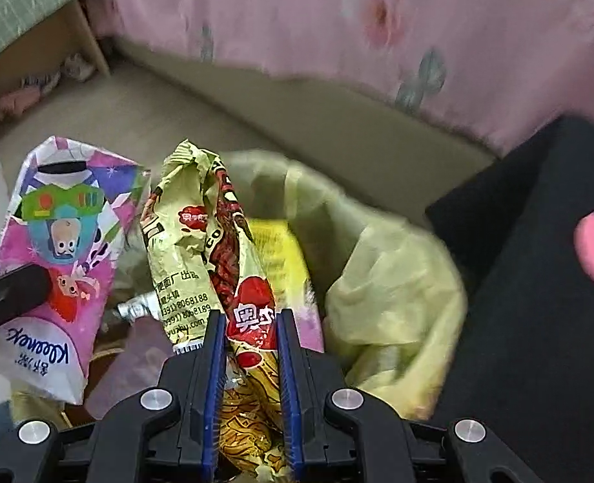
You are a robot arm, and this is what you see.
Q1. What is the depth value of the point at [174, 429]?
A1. Roughly 2.9 in

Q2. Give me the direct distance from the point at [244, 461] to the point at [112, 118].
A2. Roughly 53.3 in

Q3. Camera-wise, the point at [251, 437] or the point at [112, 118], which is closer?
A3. The point at [251, 437]

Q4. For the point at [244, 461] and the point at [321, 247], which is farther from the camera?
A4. The point at [321, 247]

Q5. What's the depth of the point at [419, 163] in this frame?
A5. Roughly 24.2 in

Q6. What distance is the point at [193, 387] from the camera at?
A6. Roughly 3.3 in

